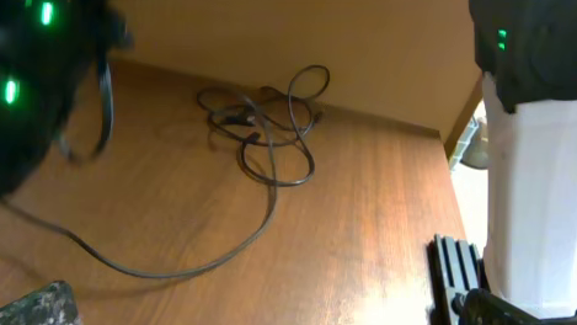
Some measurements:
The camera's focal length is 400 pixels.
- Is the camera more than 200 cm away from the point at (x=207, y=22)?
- No.
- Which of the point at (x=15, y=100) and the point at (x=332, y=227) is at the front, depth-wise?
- Closer: the point at (x=15, y=100)
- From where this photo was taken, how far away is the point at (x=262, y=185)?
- Looks like 63.5 cm.
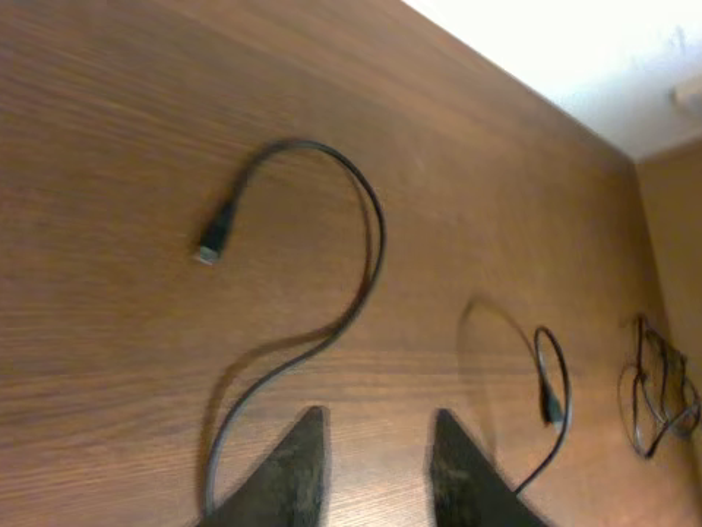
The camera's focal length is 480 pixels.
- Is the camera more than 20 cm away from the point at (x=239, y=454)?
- Yes.
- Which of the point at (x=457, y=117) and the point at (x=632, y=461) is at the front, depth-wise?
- Closer: the point at (x=457, y=117)
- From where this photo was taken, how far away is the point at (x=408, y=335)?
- Looks like 40.8 cm.
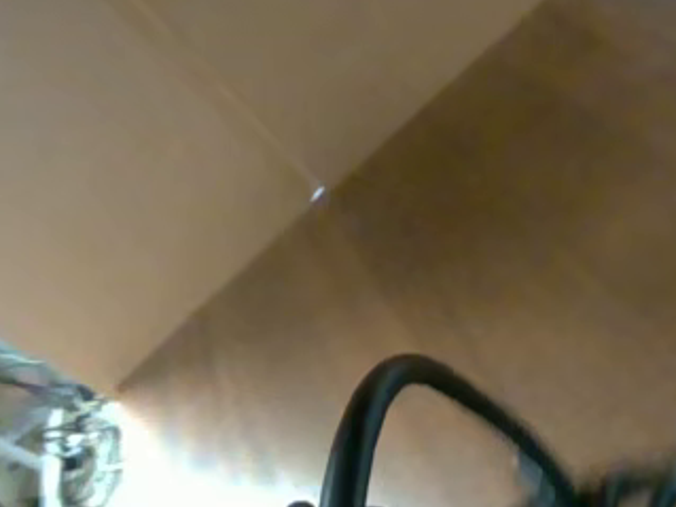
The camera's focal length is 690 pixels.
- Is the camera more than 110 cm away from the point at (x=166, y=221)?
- No.
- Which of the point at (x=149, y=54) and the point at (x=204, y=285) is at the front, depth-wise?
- Closer: the point at (x=149, y=54)
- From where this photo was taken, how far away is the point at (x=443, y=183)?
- Looks like 74.1 cm.
